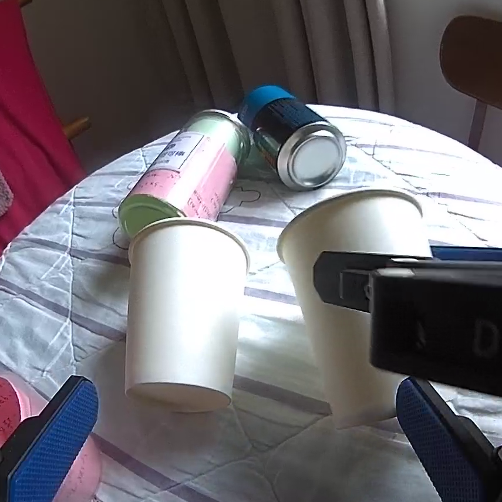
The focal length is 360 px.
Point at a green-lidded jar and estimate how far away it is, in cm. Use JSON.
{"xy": [192, 175], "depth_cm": 25.4}
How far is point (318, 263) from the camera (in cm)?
12.7
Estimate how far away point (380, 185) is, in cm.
28.1
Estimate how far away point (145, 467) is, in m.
0.170
